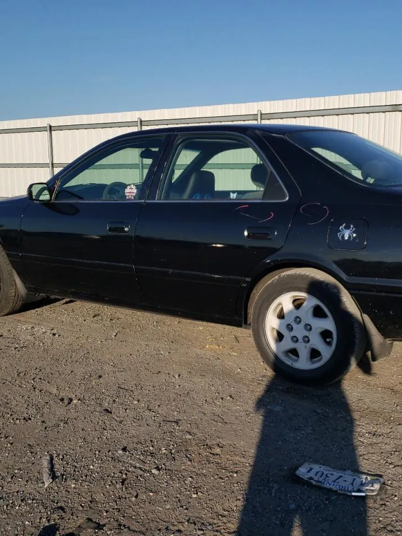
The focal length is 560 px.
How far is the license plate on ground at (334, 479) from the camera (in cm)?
246.9
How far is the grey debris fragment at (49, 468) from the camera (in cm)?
259.2
